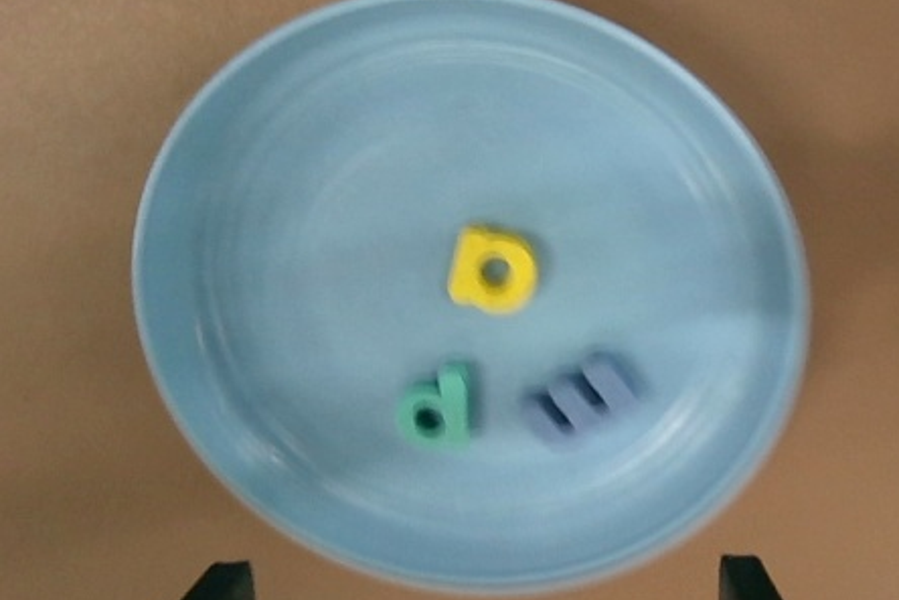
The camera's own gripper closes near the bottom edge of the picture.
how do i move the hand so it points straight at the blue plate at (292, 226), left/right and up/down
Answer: Left by 6.7 cm; up by 7.1 cm
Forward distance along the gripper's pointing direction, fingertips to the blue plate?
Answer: ~8.5 cm
